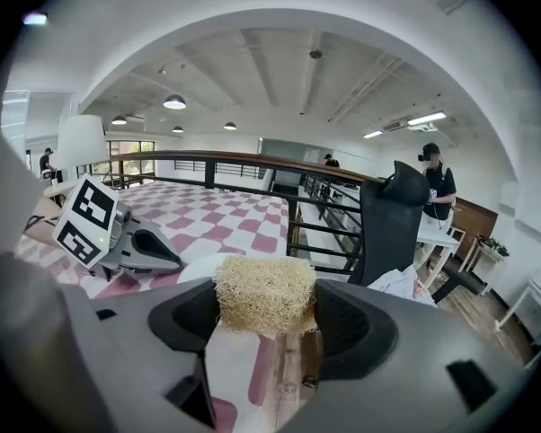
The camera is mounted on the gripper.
Q: How far is pixel 222,187 from me, looking through this camera (inches)? Reply in plain English.
A: I'd say 37.0 inches.
Q: How far is pixel 372,187 from me, looking through this camera (inches)? Reply in plain English.
A: I'd say 19.5 inches.
Q: How far is pixel 292,181 from me, looking through this camera (inches)? Reply in plain English.
A: I'd say 279.7 inches.
Q: How far is pixel 322,185 from me, looking through this camera (inches)? Reply in plain English.
A: I'd say 141.2 inches.
Q: How far is pixel 225,152 from me, looking through this camera (inches)? Reply in plain English.
A: I'd say 32.5 inches.
Q: How far is pixel 298,92 from me, looking through this camera (inches)? Reply in plain English.
A: I'd say 138.1 inches.
Q: So is pixel 236,223 further from the camera than 11 inches, would you say? Return a boolean.
A: true
